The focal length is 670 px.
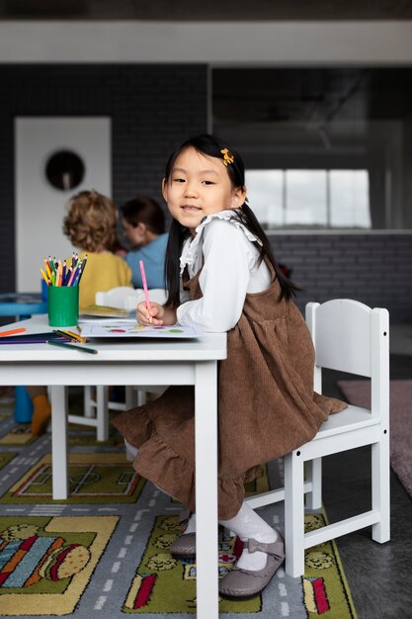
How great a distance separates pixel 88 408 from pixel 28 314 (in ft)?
1.62

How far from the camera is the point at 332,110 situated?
639cm

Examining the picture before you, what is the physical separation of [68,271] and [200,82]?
5003 mm

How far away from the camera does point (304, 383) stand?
4.96 ft

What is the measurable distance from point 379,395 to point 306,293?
4.89m

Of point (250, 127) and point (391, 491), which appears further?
point (250, 127)

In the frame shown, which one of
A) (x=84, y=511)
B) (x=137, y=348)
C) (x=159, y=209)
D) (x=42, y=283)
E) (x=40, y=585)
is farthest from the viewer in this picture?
(x=159, y=209)

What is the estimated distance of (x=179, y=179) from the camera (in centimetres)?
147

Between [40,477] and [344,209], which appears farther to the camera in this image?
[344,209]

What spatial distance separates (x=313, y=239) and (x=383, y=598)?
5.24 m

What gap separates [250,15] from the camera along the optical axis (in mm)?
5965

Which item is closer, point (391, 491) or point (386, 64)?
point (391, 491)

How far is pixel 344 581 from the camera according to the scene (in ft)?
4.74

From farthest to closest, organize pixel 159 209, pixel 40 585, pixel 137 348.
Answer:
pixel 159 209 > pixel 40 585 > pixel 137 348

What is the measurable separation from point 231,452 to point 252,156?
528 cm

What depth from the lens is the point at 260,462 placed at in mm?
1330

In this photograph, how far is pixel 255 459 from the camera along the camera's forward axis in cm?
132

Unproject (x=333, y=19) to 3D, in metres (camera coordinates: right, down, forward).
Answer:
(1.16, -2.63, 6.09)

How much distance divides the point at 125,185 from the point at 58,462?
4.52 metres

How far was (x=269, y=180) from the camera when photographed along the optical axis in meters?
6.32

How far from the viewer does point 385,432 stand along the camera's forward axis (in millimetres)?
1636

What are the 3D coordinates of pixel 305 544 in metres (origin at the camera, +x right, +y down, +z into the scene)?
(0.22, 0.52, 1.49)

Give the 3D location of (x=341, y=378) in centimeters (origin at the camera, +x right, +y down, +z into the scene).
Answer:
(79, 40, 390)
